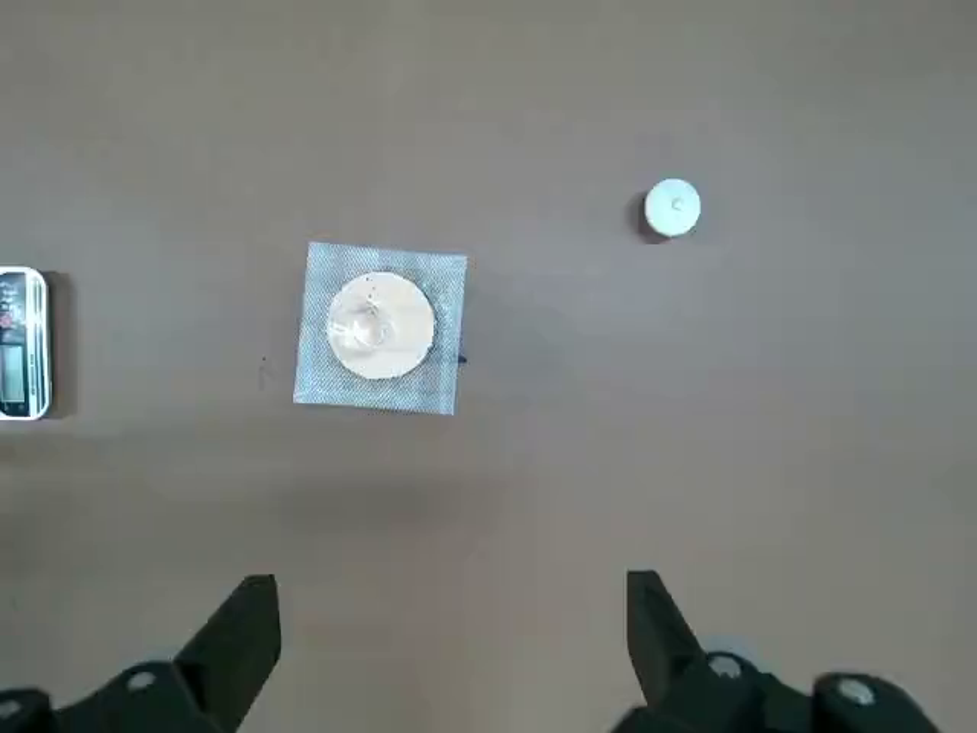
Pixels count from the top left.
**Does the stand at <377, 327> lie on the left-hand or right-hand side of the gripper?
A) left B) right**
A

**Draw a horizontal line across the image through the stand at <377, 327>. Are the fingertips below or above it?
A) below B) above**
A

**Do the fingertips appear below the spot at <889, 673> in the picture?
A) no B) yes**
A

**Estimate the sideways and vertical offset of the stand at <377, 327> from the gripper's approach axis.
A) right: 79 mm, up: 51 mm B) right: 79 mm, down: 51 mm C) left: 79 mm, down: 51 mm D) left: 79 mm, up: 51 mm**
D

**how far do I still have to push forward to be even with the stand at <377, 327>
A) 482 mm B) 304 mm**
B

